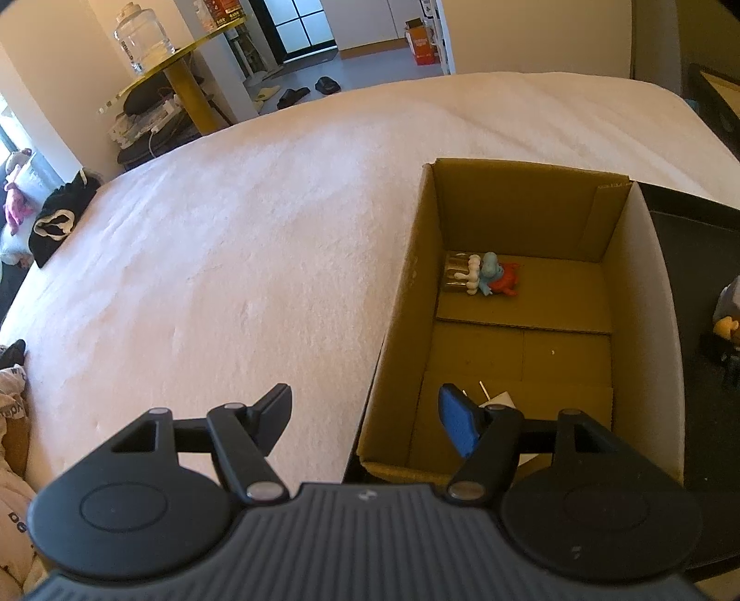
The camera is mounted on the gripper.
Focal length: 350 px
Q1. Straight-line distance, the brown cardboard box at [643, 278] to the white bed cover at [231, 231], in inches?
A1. ~16.6in

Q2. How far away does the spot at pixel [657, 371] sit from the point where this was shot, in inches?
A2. Around 5.0in.

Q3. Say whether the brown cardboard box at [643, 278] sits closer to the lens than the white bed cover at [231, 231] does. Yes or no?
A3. Yes.

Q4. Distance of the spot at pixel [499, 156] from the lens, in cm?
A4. Maybe 35.4cm.

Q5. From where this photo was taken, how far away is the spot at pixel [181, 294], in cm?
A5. Somewhere near 36.5cm.

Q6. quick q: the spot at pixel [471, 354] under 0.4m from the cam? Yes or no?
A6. Yes.

